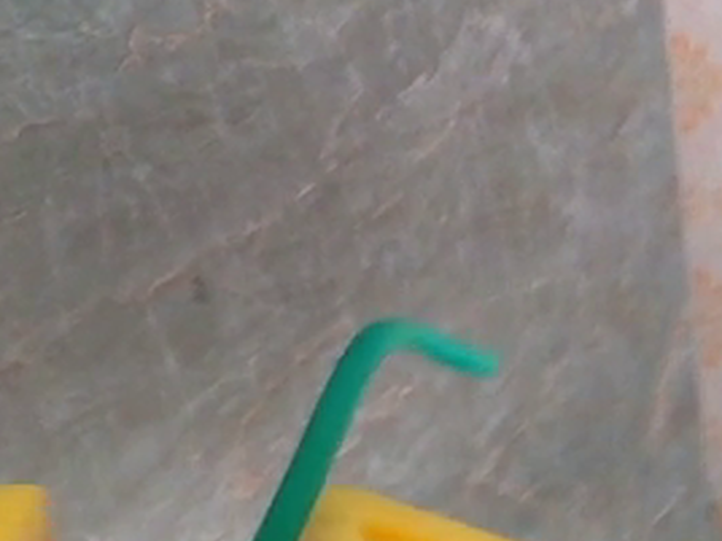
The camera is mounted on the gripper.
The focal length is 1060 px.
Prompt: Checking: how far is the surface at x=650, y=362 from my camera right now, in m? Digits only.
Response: 0.562

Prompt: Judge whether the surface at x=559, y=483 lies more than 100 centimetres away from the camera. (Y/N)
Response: N

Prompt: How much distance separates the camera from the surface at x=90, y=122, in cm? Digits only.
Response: 27.9

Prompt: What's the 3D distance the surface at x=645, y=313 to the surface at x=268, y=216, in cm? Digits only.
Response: 27.8

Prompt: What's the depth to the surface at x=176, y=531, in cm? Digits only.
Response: 30.9

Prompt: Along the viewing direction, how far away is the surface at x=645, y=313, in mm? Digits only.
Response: 557

